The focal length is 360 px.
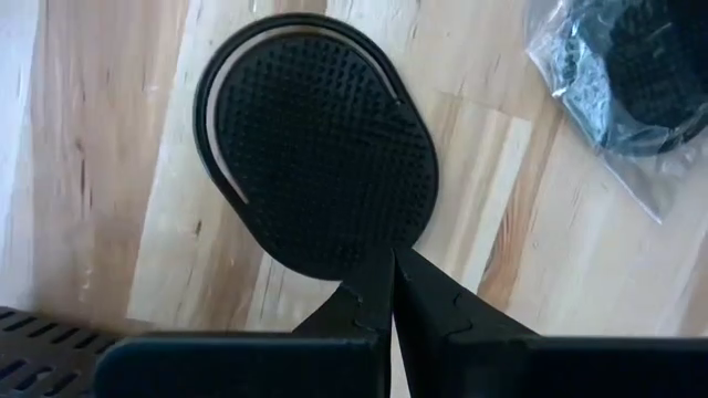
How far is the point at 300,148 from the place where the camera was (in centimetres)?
13.4

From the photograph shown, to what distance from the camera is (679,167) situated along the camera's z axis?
15.6 centimetres

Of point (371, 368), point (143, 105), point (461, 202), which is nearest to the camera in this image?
point (371, 368)

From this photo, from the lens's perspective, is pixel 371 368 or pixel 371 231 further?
pixel 371 231

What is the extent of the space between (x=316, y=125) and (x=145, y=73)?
0.063 meters

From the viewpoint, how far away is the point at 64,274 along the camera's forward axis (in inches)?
5.25

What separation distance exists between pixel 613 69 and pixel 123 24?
17.8cm

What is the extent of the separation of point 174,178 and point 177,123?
2.0 centimetres

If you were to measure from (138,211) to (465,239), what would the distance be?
128 mm

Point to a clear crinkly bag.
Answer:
(620, 82)

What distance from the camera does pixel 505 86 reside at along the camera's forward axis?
14.1 cm

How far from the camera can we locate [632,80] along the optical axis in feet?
0.445

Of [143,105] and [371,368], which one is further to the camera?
[143,105]

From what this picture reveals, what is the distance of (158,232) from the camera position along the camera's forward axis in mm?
135

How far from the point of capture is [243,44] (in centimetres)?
12.7

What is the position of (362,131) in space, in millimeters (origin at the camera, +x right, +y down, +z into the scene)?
(2, -27, 135)

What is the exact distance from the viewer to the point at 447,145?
0.467 feet

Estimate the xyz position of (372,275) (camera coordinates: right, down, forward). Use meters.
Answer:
(0.004, 0.016, 0.080)
